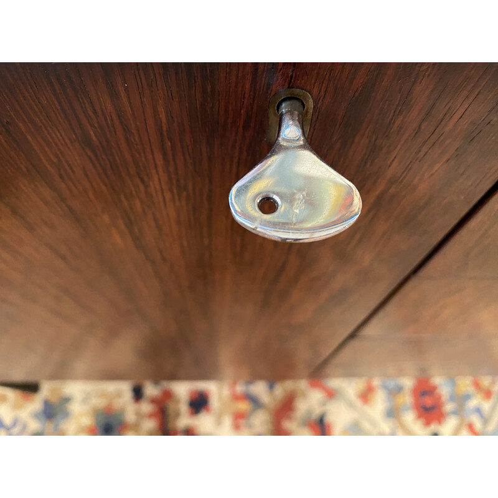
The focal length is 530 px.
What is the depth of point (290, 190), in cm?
11.9
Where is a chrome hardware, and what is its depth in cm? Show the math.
Position in the image: (294, 188)
Endpoints: (279, 101), (309, 241)
Span in pixels = sqrt((309 - 279)^2 + (241 - 101)^2) = 143 px
Real span: about 3.2 cm
Distance from the camera = focal length * real span / span in pixels = 530 * 3.2 / 143 = 11.9 cm
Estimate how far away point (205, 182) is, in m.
0.155
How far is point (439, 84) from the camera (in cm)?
12.7
